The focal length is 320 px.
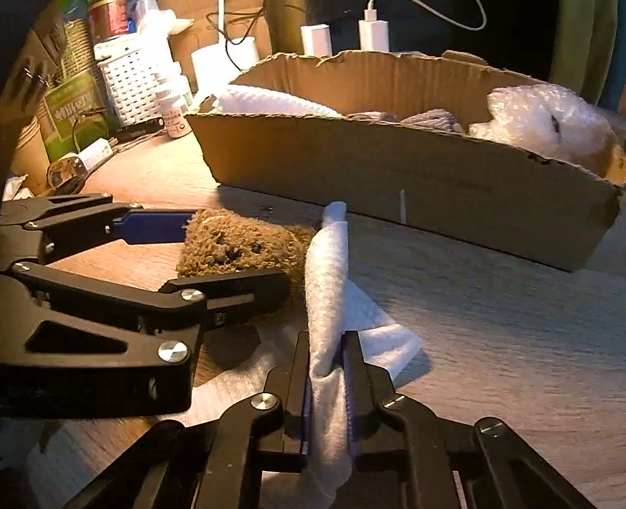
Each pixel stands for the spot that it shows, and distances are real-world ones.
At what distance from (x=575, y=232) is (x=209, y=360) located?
7.47 inches

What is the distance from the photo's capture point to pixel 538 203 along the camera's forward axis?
0.380 ft

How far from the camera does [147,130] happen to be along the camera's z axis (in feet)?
1.116

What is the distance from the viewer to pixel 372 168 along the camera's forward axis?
0.152 metres

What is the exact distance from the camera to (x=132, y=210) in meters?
0.145

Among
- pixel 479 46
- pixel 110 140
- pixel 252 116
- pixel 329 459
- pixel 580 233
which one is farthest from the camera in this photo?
pixel 479 46

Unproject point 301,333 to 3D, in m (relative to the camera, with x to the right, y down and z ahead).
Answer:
(-0.004, 0.029, 0.115)

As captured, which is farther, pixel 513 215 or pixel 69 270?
pixel 69 270

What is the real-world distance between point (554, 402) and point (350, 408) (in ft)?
0.322

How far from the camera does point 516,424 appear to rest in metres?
0.096

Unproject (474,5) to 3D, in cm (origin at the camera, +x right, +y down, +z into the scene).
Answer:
(42.5, -67.5, 57.1)

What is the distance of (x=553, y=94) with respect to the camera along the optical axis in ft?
0.397

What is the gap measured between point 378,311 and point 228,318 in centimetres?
6.4

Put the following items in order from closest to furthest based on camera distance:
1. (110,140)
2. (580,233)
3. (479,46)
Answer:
(580,233), (110,140), (479,46)

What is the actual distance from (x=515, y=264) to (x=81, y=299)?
0.193 metres

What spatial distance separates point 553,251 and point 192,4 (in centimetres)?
50.3

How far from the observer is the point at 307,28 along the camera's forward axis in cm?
31.1

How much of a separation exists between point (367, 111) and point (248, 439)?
260mm

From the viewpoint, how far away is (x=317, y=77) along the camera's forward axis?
25.0cm

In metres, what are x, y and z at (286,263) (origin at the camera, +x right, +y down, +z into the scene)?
(-0.012, 0.004, 0.141)

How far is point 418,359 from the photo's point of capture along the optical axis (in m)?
0.125

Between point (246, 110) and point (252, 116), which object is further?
point (246, 110)

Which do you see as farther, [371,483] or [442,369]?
[442,369]
